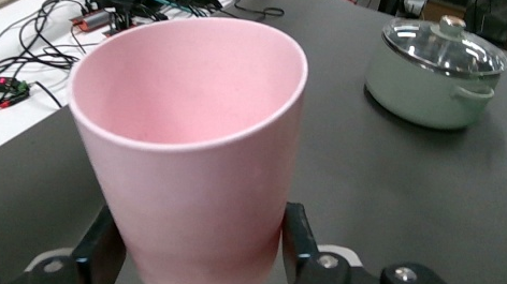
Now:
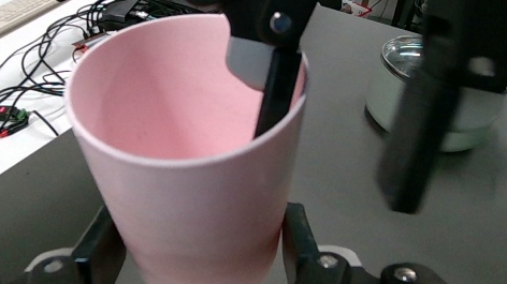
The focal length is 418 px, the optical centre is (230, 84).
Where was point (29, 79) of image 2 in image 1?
[27, 52]
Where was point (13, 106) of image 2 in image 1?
[13, 78]
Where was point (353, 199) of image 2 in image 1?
[358, 171]
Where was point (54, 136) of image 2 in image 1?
[57, 108]
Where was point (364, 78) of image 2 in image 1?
[361, 60]
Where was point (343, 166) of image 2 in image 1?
[346, 141]
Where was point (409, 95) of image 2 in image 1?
moved
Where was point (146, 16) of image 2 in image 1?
out of view
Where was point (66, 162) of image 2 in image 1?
[71, 132]
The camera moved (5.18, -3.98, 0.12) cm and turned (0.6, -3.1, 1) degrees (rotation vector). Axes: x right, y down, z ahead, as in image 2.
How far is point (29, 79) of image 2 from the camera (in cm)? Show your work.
In image 1: (27, 52)
Lens distortion: small
With the camera's turn undone = (27, 52) rotated by (-0.6, 3.1, -1) degrees = (54, 60)
Disparity in x = 54 - 29 = 25 px
Pixels from centre = 54 - 230 = -176 px
Depth = (focal length * move right - pixels from centre * move ahead) / disparity = (418 * 5.18 - (-176) * 0.12) / 25 = (2165.24 - (-21.12)) / 25 = 2186.36 / 25 = 87.5 cm
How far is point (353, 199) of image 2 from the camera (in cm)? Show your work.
In image 1: (358, 171)
Lens distortion: small
With the camera's turn undone = (358, 171) rotated by (-0.6, 3.1, -1) degrees = (385, 175)
Disparity in x = 385 - 353 = 32 px
Pixels from centre = 385 - 230 = 155 px
Depth = (focal length * move right - pixels from centre * move ahead) / disparity = (418 * 5.18 - 155 * 0.12) / 32 = (2165.24 - 18.6) / 32 = 2146.64 / 32 = 67.1 cm
